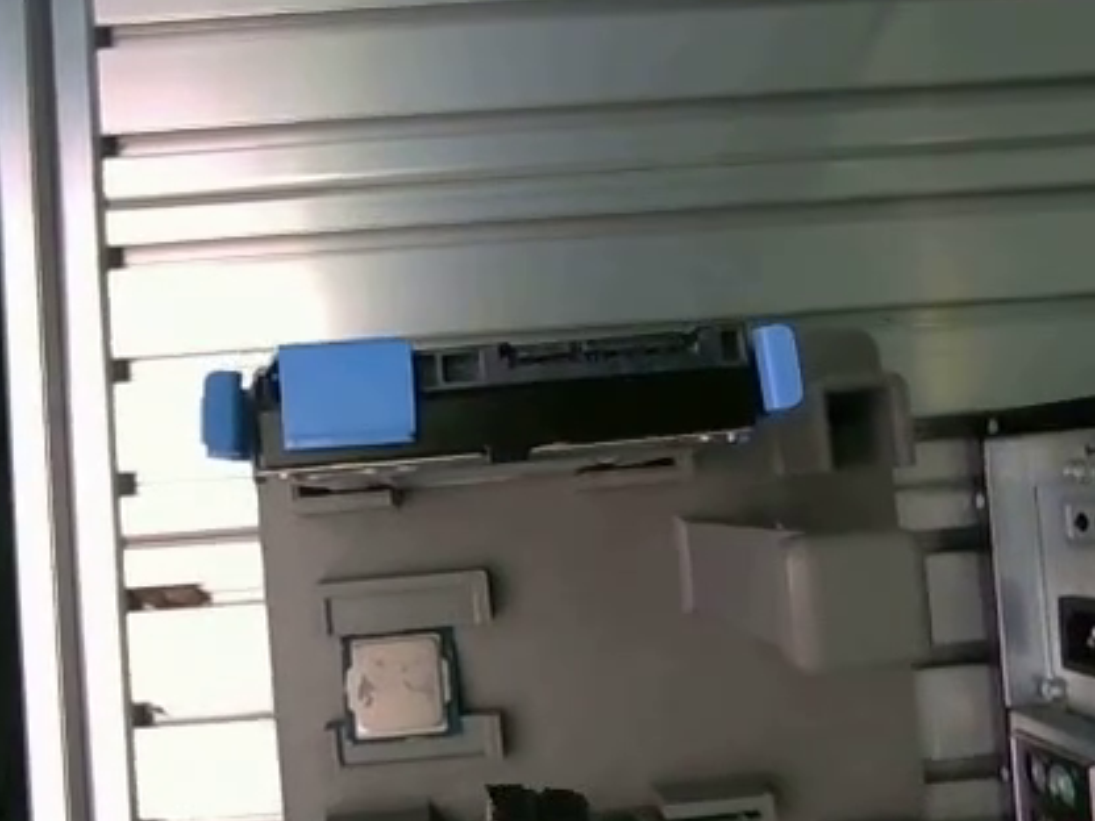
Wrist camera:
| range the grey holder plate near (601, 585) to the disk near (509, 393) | 16.1 cm |
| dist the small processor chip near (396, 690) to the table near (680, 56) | 24.2 cm |
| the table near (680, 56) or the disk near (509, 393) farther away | the table |
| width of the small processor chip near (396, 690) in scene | 3.5 cm |
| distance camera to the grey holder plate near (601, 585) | 35.4 cm |
